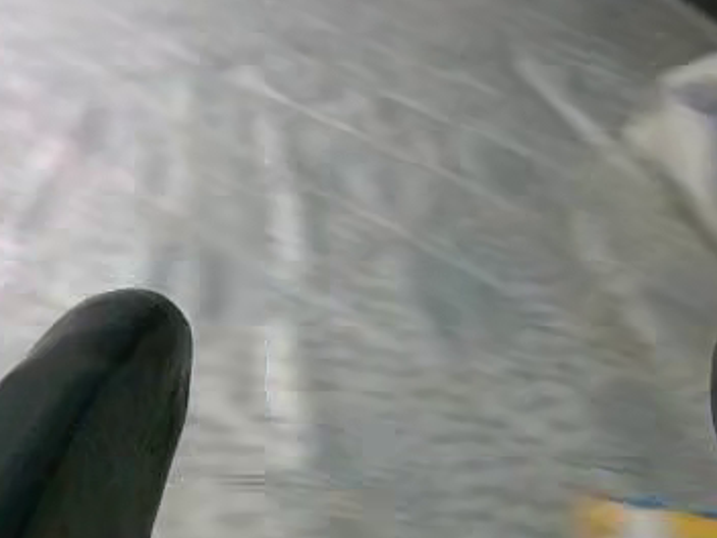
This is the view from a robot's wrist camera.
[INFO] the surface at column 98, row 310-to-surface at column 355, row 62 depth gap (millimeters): 680
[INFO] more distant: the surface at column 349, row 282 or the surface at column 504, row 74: surface at column 504, row 74
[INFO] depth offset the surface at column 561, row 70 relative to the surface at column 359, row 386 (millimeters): 451
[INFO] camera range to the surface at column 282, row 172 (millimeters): 565
